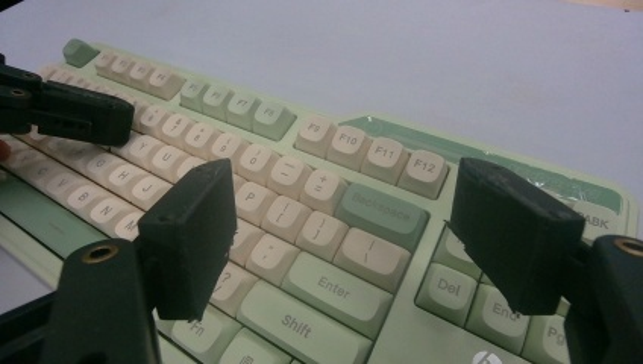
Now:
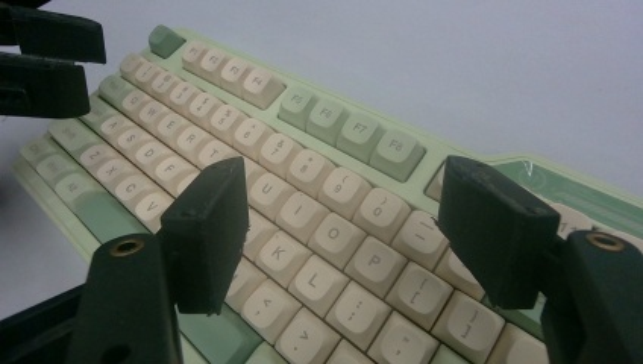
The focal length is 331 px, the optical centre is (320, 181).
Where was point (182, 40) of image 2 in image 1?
[97, 51]
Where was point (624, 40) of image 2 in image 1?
[458, 37]
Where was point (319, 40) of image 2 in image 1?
[226, 50]
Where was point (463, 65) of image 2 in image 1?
[342, 62]
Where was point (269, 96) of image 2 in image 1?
[172, 88]
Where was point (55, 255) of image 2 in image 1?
out of view
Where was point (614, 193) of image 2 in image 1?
[425, 130]
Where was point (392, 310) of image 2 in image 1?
[263, 230]
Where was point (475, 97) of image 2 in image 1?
[350, 84]
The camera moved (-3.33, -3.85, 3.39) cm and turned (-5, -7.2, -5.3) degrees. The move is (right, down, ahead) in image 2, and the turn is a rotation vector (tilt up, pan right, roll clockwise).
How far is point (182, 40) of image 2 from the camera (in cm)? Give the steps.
Match in image 1: (97, 51)
Lens distortion: small
With the camera's turn undone = (97, 51) rotated by (5, 7.2, 5.3) degrees = (159, 9)
Shift in y = 9 - 40 = -31 px
Pixels from centre = 9 - 181 = -172 px
Depth = (focal length * move down - pixels from centre * move ahead) / shift = (331 * (-3.85) - (-172) * 3.39) / (-31) = (-1274.35 - (-583.08)) / (-31) = -691.27 / (-31) = 22.3 cm
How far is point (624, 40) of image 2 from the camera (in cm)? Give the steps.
Match in image 1: (458, 37)
Lens distortion: small
With the camera's turn undone = (458, 37) rotated by (5, 7.2, 5.3) degrees = (533, 7)
Shift in x = 533 - 624 = -91 px
Pixels from centre = 533 - 320 = 213 px
Depth = (focal length * move right - pixels from centre * move ahead) / shift = (331 * (-3.33) - 213 * 3.39) / (-91) = (-1102.23 - 722.07) / (-91) = -1824.3 / (-91) = 20.0 cm
